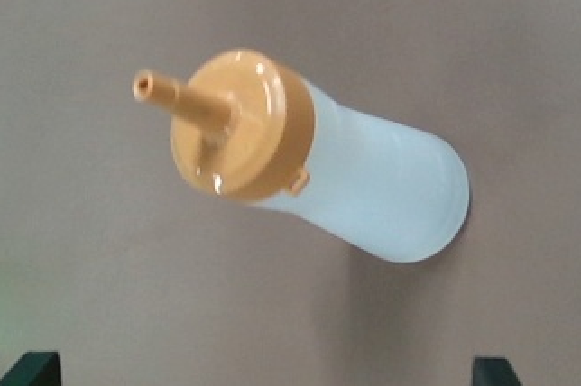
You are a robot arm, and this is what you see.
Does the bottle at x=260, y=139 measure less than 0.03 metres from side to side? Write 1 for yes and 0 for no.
0

